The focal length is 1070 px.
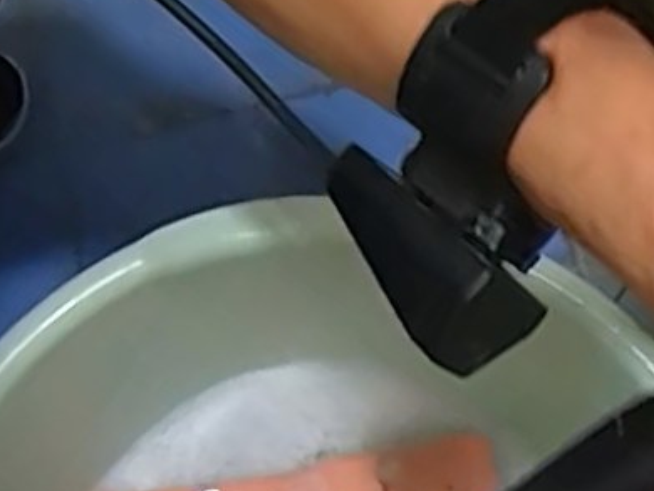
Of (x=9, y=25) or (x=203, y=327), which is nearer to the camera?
(x=203, y=327)

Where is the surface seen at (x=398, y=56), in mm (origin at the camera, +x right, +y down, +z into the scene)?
(19, -49, 281)

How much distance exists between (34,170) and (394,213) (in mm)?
450

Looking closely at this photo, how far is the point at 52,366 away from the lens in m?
0.580

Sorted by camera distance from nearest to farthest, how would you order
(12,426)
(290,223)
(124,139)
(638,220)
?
(638,220) < (290,223) < (12,426) < (124,139)

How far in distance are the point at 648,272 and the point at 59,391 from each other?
0.419 meters

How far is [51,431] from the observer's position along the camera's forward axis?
57.3 centimetres

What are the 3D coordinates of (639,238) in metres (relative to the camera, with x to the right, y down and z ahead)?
(0.066, -0.001, 0.225)

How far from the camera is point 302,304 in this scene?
613mm

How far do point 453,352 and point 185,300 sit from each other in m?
0.344

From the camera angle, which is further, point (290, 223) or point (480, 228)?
point (290, 223)

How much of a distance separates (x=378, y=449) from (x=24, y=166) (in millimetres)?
294

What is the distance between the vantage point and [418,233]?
11.11 inches

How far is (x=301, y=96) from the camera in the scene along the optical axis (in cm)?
71.1

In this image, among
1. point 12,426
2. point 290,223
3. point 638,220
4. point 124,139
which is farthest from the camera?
point 124,139

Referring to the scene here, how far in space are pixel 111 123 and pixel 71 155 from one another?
0.034 metres

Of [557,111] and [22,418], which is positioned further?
[22,418]

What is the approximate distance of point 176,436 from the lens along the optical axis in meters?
0.599

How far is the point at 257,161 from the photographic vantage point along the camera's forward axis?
701 millimetres

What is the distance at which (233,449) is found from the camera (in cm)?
59.8

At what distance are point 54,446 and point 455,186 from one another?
1.197 ft

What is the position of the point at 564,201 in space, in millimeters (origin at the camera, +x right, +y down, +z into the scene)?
(54, -10, 242)

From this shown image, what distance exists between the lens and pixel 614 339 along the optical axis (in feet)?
1.595
